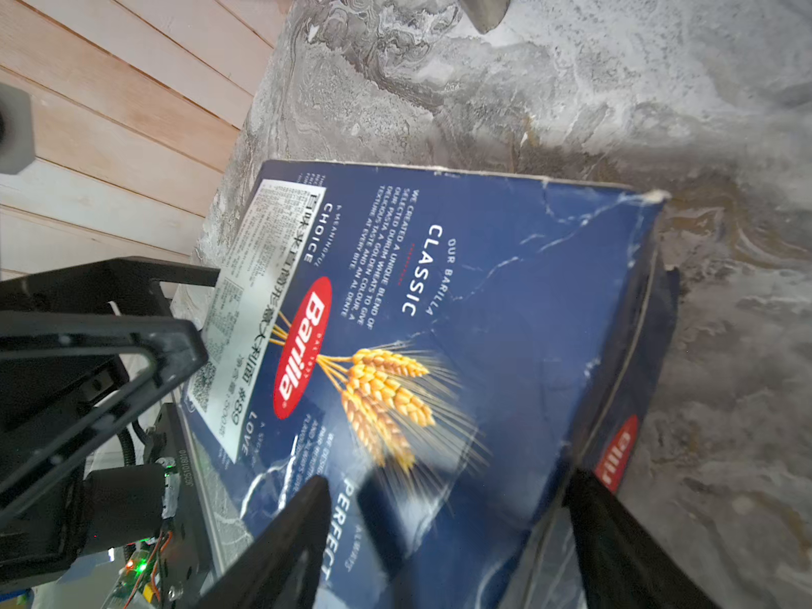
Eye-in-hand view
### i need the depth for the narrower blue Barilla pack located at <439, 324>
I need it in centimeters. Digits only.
9.7

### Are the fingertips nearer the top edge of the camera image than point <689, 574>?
yes

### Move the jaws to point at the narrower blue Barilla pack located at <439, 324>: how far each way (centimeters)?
left by 0.3; up by 3.9

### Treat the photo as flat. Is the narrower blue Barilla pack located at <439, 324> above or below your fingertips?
above

